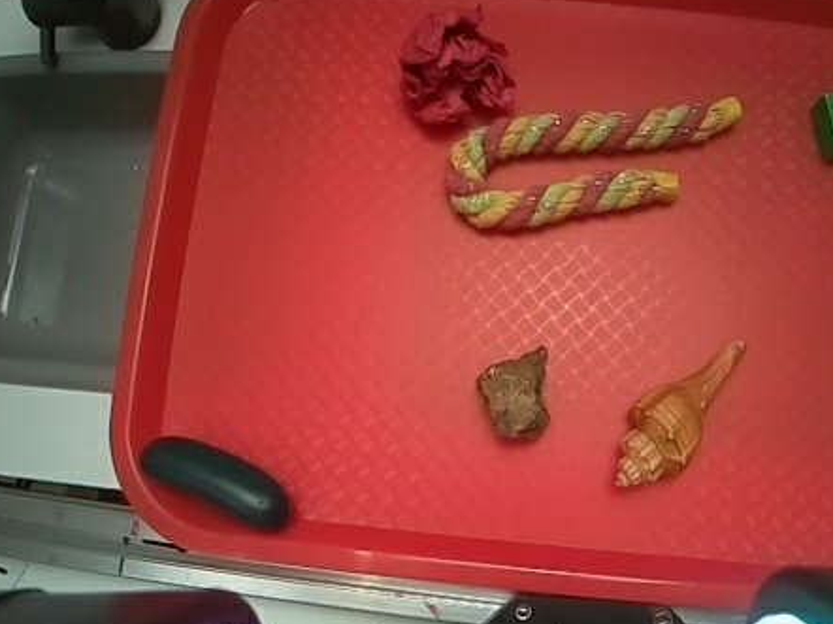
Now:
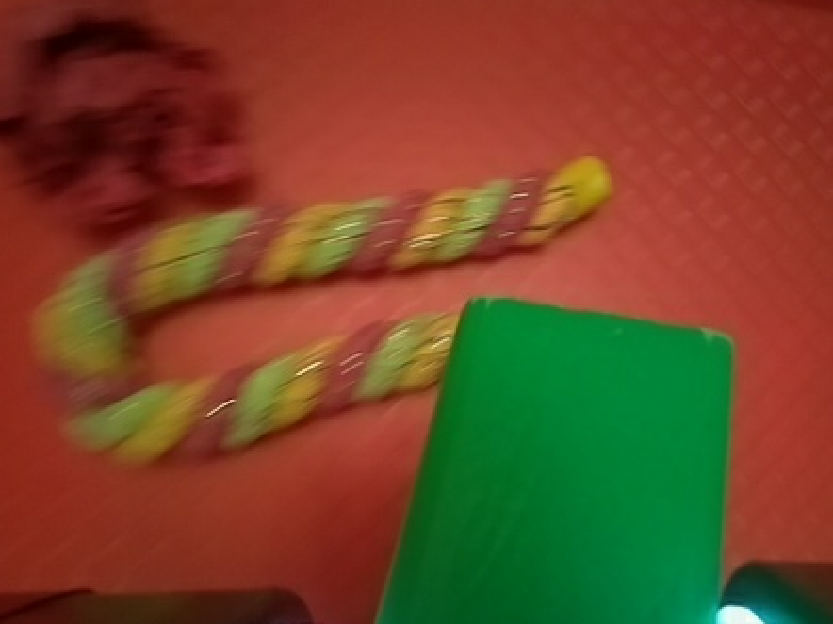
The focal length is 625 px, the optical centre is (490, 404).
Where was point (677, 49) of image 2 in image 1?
[762, 50]
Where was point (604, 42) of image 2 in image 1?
[718, 45]
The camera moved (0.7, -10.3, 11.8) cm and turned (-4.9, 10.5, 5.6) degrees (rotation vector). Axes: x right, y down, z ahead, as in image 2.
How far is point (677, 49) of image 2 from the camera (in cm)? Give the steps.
Match in image 1: (762, 50)
Lens distortion: too large to triangulate
Depth: about 16.4 cm
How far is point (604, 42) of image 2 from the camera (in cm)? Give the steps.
Match in image 1: (718, 45)
Lens distortion: too large to triangulate
Depth: about 16.1 cm
